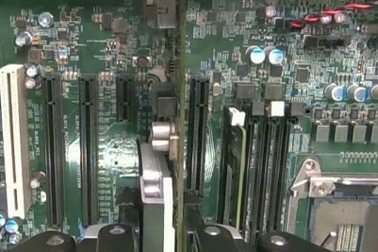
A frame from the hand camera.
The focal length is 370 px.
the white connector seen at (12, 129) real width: 1.3 centimeters
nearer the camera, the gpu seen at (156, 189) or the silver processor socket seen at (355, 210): the gpu
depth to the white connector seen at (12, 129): 20.3 centimeters
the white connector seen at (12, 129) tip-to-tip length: 8.8 centimeters
